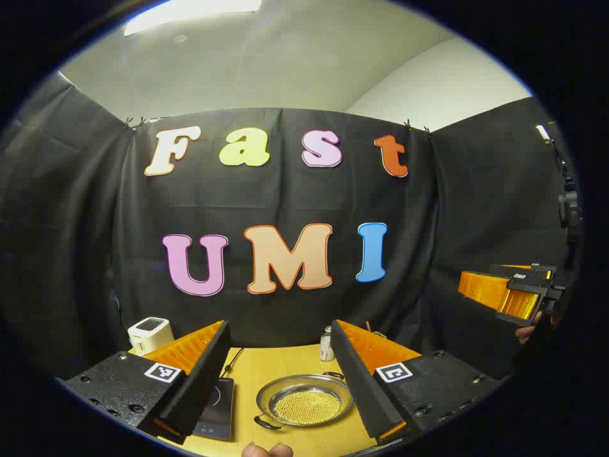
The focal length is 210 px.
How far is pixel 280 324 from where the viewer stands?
766 millimetres

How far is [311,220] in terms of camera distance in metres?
0.800

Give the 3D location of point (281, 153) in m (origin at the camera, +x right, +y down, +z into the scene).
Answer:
(-0.091, -0.359, 0.803)

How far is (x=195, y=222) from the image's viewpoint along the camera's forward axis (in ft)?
2.413

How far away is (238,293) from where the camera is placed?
74.6cm

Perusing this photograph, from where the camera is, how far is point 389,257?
84.2 cm

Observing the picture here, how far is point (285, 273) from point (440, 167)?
935 mm

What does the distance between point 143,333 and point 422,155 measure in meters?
1.542

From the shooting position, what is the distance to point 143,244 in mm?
692

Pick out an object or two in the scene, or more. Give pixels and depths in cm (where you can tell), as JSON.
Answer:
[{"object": "shallow metal pot", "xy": [305, 401]}, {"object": "black induction cooktop", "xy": [217, 406]}, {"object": "white appliance", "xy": [150, 333], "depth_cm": 49.4}, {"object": "wooden table", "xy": [262, 365], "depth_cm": 60.6}]

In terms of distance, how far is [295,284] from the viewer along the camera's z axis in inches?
30.72

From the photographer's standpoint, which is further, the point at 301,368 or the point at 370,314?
the point at 370,314

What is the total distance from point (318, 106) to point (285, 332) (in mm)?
2233

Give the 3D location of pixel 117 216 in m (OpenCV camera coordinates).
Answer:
(-0.897, -0.072, 0.671)

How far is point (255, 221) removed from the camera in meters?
0.770

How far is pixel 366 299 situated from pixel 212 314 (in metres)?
0.675

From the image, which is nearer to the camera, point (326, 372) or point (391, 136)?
point (326, 372)

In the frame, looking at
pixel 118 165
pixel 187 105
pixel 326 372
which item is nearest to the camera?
pixel 326 372
